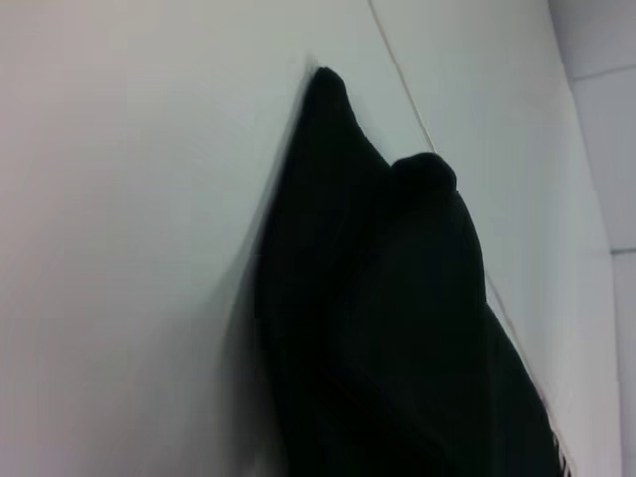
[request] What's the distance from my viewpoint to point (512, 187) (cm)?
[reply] 50.1
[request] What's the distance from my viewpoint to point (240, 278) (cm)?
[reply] 18.0
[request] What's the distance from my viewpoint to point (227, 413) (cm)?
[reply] 16.7
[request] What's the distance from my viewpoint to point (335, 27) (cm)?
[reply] 25.7
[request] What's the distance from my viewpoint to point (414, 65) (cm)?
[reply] 33.5
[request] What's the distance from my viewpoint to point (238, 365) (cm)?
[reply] 17.4
